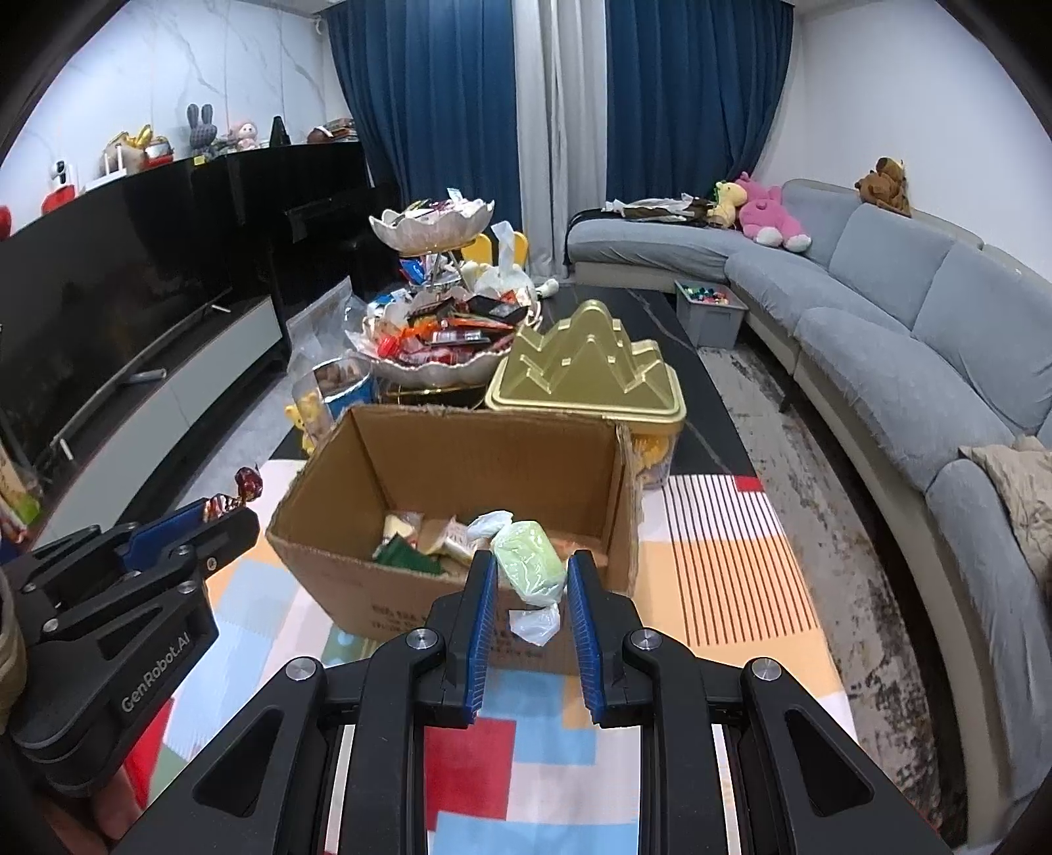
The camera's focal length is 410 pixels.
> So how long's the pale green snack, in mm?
28
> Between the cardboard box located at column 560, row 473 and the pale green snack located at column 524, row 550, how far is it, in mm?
221
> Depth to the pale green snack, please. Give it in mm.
121
